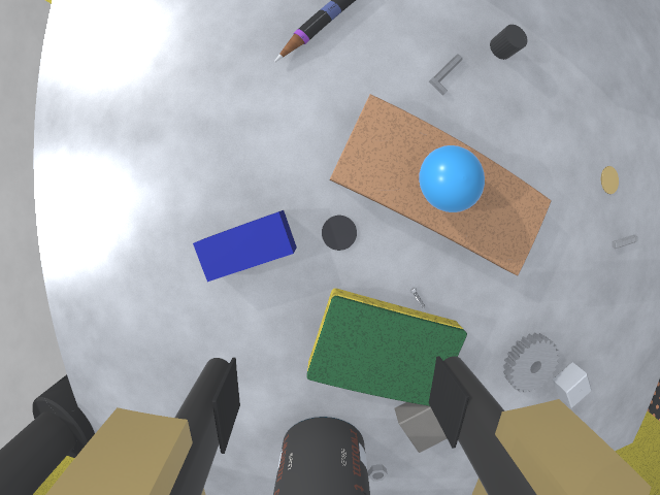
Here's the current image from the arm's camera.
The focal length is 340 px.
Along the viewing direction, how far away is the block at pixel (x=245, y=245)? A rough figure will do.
22 centimeters
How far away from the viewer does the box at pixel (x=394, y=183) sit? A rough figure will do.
21 centimeters
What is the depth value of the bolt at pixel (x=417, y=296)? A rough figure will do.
25 centimeters
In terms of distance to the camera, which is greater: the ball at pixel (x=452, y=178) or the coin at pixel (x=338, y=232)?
the coin
